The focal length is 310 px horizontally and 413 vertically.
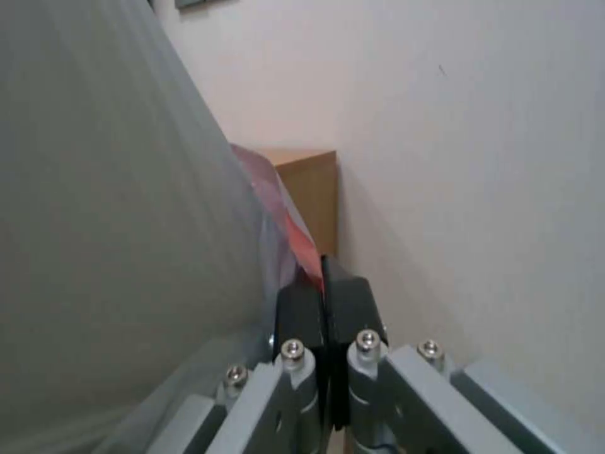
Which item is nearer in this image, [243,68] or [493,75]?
[493,75]

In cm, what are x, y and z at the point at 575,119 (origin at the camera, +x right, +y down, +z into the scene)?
(38.4, -11.8, 42.8)

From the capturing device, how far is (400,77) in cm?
52.4

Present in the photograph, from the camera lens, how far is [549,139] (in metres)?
0.445

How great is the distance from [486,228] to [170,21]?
2.457 ft

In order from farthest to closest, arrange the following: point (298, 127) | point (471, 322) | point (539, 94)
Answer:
point (298, 127), point (471, 322), point (539, 94)

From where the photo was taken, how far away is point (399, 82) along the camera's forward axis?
1.723ft

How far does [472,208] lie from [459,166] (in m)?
0.056

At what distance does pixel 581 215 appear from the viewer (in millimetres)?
445

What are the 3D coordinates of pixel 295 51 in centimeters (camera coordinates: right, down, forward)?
(-1.5, -26.4, 60.0)

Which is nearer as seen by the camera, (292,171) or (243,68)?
(292,171)

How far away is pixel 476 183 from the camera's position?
500mm

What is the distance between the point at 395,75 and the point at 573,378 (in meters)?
0.467

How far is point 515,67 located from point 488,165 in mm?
111

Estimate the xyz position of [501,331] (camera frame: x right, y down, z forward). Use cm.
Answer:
(34.1, 13.1, 52.5)

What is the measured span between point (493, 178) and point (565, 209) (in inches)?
3.99

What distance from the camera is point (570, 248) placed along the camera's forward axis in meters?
0.458

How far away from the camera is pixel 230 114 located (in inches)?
27.28

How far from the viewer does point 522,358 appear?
1.696 ft

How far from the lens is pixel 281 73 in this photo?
62.3cm

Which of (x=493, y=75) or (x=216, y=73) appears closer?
(x=493, y=75)

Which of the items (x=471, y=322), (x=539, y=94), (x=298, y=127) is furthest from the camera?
(x=298, y=127)

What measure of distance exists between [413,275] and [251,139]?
0.403 metres
